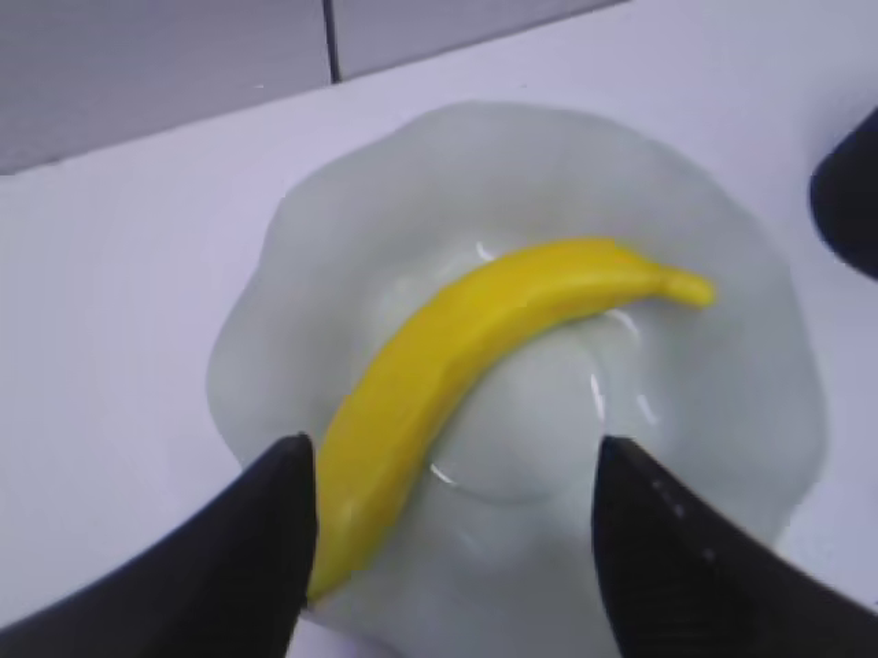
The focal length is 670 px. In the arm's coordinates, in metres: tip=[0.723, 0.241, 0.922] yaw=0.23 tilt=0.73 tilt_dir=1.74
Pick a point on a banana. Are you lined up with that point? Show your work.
Banana: at (467, 343)
Going straight down, the gripper lands at: (423, 523)
Offset right in the picture ~ 0.014 m
Offset up in the picture ~ 0.061 m
Picture right, in the arm's axes = (cos(yaw), sin(yaw)) = (cos(0.23), sin(0.23)) = (0.974, 0.228)
Picture up, in the arm's axes = (-sin(yaw), cos(yaw)) = (-0.228, 0.974)
Move = offset right * picture right + offset up * picture up = 0.014 * (0.974, 0.228) + 0.061 * (-0.228, 0.974) = (0.000, 0.063) m
Goal = tip + move = (0.723, 0.241) + (0.000, 0.063) = (0.723, 0.304) m
Length of the move = sqrt(0.000**2 + 0.063**2) = 0.063 m
Lined up (within 0.02 m)? 0.063 >= 0.02, so no
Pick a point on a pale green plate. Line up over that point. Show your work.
Pale green plate: at (714, 233)
Going straight down, the gripper lands at: (423, 523)
Offset right in the picture ~ 0.110 m
Offset up in the picture ~ 0.108 m
Picture right, in the arm's axes = (cos(yaw), sin(yaw)) = (cos(0.23), sin(0.23)) = (0.974, 0.228)
Picture up, in the arm's axes = (-sin(yaw), cos(yaw)) = (-0.228, 0.974)
Move = offset right * picture right + offset up * picture up = 0.110 * (0.974, 0.228) + 0.108 * (-0.228, 0.974) = (0.083, 0.130) m
Goal = tip + move = (0.723, 0.241) + (0.083, 0.130) = (0.806, 0.371) m
Length of the move = sqrt(0.083**2 + 0.130**2) = 0.154 m
Already lined up (within 0.02 m)? 0.154 >= 0.02, so no
